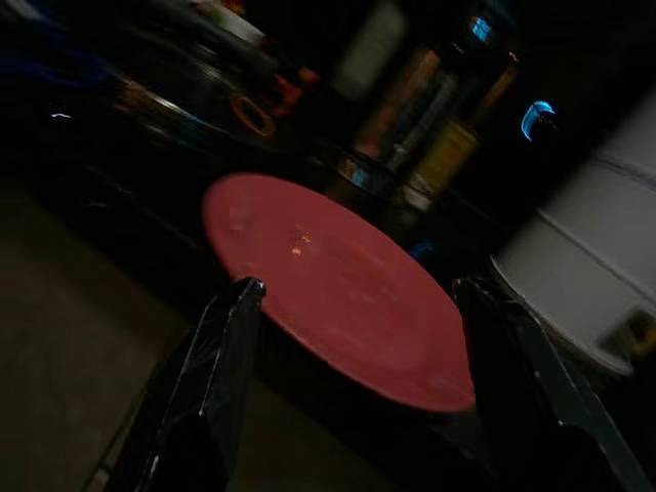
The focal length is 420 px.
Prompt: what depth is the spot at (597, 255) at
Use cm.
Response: 50.1

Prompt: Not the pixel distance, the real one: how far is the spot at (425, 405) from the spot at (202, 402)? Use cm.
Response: 14.1

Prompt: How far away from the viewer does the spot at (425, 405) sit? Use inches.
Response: 7.2

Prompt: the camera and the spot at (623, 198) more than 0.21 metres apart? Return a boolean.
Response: true

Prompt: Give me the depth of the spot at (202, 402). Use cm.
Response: 6.6

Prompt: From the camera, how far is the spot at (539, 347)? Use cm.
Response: 7.6

